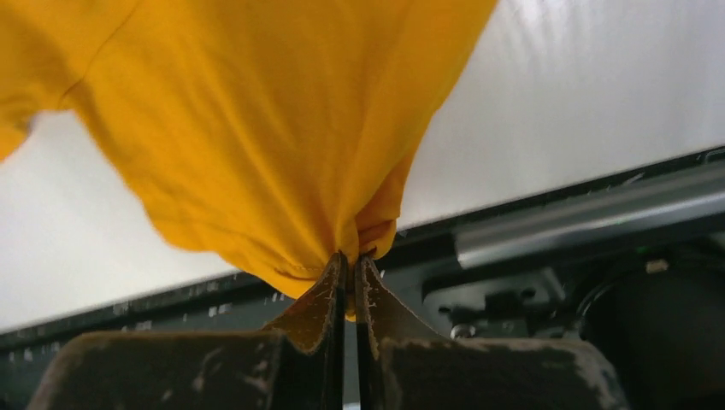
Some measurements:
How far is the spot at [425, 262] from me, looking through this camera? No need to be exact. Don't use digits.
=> Eighteen centimetres.
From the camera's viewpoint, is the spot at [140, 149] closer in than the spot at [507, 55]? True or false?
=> False.
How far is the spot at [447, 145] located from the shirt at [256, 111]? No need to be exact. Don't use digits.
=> Eight centimetres.
